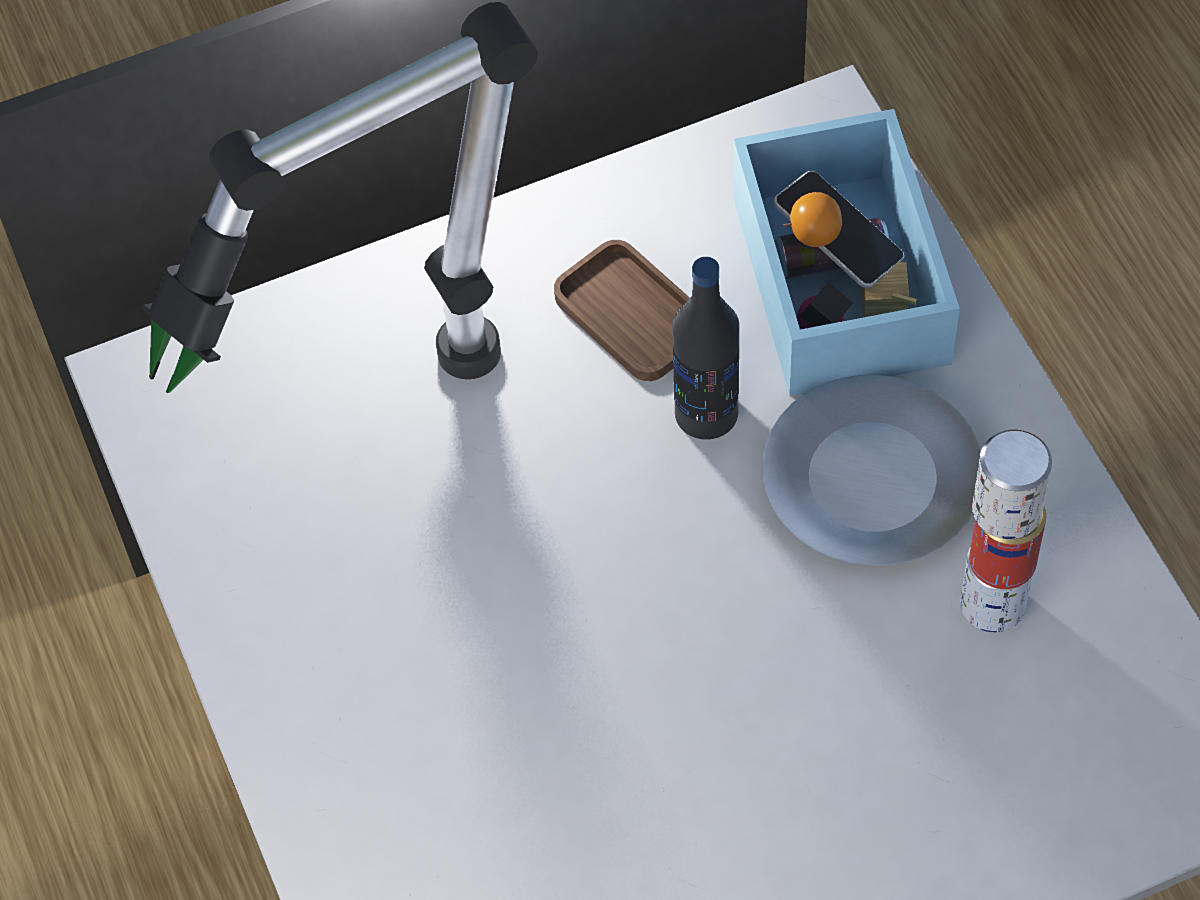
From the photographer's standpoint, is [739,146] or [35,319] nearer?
[739,146]

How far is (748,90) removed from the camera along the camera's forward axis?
12.344 feet

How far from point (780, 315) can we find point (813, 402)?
0.369 ft

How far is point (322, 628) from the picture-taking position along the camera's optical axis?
123.78 inches

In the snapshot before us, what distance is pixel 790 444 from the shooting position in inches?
127.26

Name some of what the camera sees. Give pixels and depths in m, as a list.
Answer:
- phone (854, 237): 3.314 m
- plate (872, 470): 3.221 m

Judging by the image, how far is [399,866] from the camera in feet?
9.81

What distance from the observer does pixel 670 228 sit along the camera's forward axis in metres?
3.42

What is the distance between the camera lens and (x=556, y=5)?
3.45m

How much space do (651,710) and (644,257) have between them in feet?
1.98

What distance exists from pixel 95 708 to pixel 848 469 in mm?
1341

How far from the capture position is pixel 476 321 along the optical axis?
324.0cm

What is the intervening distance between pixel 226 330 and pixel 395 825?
69.5 centimetres

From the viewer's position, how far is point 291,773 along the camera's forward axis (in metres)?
3.05

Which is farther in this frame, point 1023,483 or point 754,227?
point 754,227

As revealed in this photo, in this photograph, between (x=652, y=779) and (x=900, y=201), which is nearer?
(x=652, y=779)

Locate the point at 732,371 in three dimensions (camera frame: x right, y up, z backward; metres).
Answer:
(0.152, 0.090, -3.154)

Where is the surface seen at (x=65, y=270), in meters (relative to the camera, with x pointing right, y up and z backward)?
(-0.673, 0.226, -3.467)
